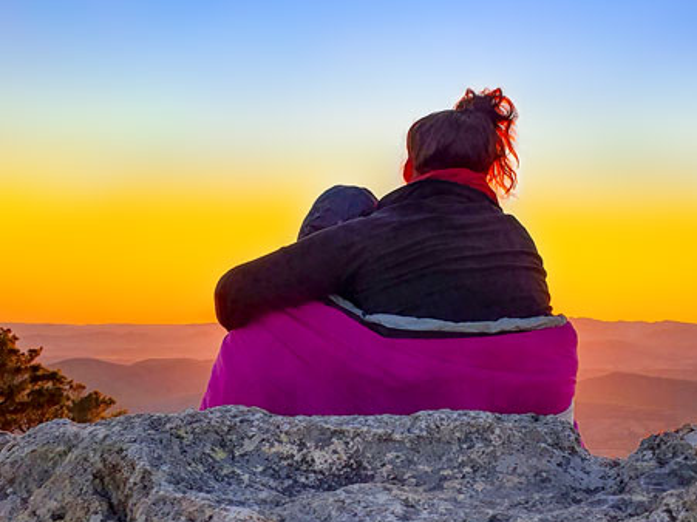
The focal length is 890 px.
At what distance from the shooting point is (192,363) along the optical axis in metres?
78.5

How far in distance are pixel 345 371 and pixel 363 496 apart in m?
1.41

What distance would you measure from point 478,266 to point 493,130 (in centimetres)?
78

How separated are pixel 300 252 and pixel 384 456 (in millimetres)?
1409

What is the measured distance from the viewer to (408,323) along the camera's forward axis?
3.50 meters

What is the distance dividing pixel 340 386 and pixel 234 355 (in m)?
0.57

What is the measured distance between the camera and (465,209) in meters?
3.80

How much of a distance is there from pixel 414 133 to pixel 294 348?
1173 millimetres

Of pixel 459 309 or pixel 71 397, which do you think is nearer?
pixel 459 309

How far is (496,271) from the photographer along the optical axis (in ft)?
12.2

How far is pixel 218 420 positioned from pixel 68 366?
72.6 metres

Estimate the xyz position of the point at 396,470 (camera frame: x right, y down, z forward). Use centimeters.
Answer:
(13, 56, 237)

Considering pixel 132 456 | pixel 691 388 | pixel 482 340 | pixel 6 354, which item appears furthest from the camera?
pixel 691 388

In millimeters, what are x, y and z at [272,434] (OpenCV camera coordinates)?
(-210, 485, 2497)

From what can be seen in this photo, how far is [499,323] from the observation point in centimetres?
351

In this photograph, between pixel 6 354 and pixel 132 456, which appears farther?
pixel 6 354

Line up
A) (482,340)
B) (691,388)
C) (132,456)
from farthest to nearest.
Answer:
1. (691,388)
2. (482,340)
3. (132,456)

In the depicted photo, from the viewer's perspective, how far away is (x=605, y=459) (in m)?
2.53

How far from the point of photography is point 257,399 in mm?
3671

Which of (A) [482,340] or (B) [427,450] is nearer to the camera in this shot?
(B) [427,450]

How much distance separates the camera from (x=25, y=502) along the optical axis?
2.34m

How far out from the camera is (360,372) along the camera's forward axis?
347 centimetres

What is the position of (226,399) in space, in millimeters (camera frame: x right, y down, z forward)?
(-511, 581, 3771)
